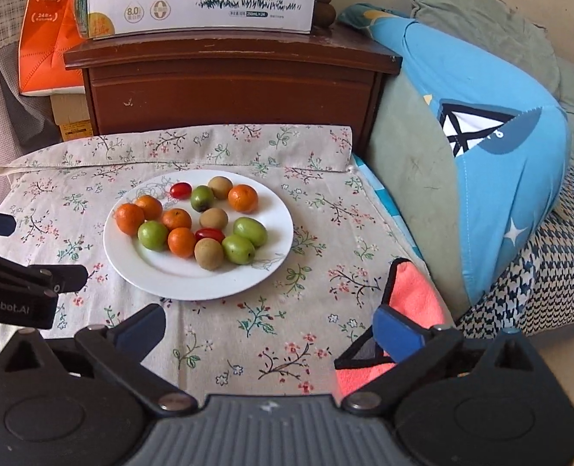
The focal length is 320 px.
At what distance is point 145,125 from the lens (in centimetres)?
43.4

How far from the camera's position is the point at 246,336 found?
257mm

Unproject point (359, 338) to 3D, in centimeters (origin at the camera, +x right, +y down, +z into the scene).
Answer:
(6.4, 9.2, 26.5)

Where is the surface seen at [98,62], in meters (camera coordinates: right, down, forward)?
(-0.255, -0.235, 0.337)

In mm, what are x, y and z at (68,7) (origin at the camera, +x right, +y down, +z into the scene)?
(-400, -425, 381)

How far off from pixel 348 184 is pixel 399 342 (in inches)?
14.06

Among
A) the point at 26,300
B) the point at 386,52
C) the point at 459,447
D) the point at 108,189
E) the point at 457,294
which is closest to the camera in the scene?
the point at 459,447

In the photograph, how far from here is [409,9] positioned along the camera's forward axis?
58.4cm

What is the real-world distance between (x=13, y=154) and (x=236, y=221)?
51.9cm

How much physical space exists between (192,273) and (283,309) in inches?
3.57

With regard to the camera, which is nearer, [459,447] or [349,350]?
[459,447]

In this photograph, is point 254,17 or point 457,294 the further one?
point 254,17

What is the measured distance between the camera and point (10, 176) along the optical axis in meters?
0.403

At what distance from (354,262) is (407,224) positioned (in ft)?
0.386

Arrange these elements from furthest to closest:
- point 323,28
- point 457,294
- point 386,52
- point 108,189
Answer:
point 323,28
point 386,52
point 108,189
point 457,294

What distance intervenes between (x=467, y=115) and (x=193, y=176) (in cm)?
32.8

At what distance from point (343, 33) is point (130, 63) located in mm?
357

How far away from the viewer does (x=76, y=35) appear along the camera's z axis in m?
0.395

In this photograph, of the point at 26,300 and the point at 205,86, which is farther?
the point at 205,86

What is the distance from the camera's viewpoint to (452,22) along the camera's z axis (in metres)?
0.512

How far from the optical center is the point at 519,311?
315mm

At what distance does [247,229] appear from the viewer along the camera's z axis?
313 mm

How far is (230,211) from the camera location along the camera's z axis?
1.190 feet
